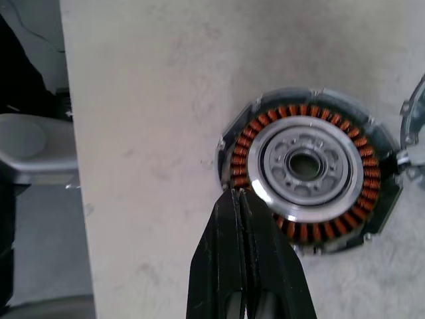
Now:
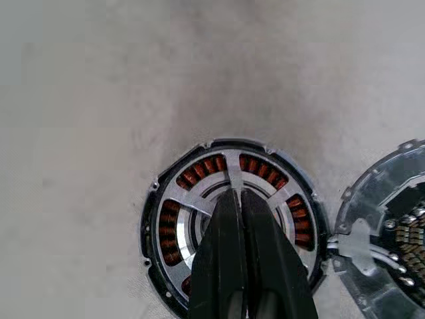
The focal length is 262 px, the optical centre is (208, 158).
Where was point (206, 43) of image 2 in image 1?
[244, 18]
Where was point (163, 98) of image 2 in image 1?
[214, 71]
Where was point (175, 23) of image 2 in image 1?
[214, 8]
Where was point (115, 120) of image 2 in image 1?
[177, 97]
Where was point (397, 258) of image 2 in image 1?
out of view
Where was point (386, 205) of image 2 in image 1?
out of view
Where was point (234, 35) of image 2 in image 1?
[269, 5]
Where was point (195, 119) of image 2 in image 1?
[246, 83]
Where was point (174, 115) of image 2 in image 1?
[227, 83]
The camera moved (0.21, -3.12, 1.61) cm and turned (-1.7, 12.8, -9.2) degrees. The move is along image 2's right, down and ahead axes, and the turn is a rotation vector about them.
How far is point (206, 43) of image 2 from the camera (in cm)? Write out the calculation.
Match in image 1: (244, 18)
Lens distortion: small
Without the rotation = (244, 18) rotated by (1.7, -12.8, 9.2) degrees = (208, 13)
Disparity in y = 13 − 43 = -30 px
Pixels from centre = 13 − 158 = -145 px
Depth = (focal length × move down − pixels from centre × move ahead) / disparity = (262 × (-3.12) − (-145) × 1.61) / (-30) = (-817.44 − (-233.45)) / (-30) = -583.99 / (-30) = 19.5 cm
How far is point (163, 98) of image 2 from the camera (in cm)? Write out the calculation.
Match in image 1: (214, 71)
Lens distortion: small
Without the rotation = (214, 71) rotated by (1.7, -12.8, 9.2) degrees = (170, 58)
Disparity in y = 58 − 98 = -40 px
Pixels from centre = 58 − 158 = -100 px
Depth = (focal length × move down − pixels from centre × move ahead) / disparity = (262 × (-3.12) − (-100) × 1.61) / (-40) = (-817.44 − (-161)) / (-40) = -656.44 / (-40) = 16.4 cm
